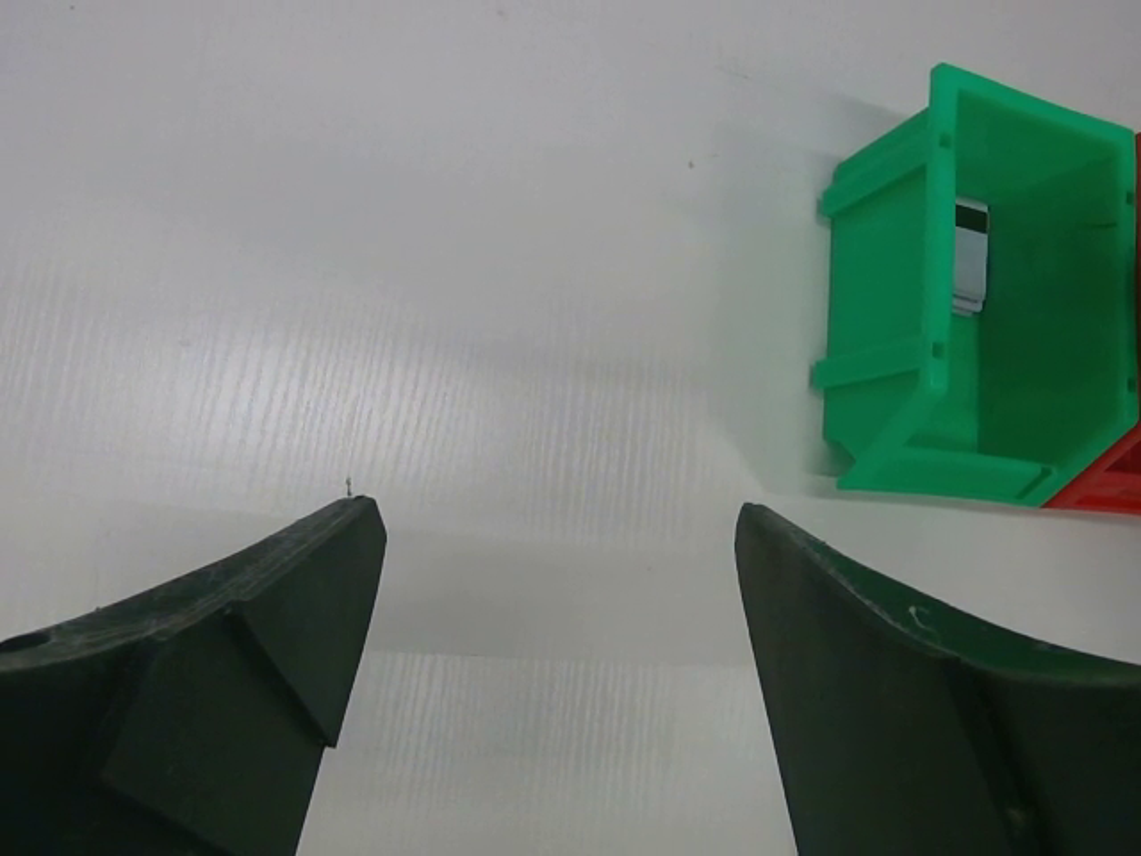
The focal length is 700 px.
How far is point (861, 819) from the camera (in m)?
0.081
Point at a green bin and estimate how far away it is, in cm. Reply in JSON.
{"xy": [927, 339], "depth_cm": 27.3}
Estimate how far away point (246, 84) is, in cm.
27.5
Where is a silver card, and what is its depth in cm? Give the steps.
Pixel: (970, 259)
Endpoints: (970, 205), (970, 312)
Apparent span = 312 − 205 = 107 px
True span ≈ 5.7 cm
Distance from the camera = focal length × true span ÷ apparent span = 700 × 5.7 ÷ 107 = 37.3 cm
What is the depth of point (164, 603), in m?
0.087
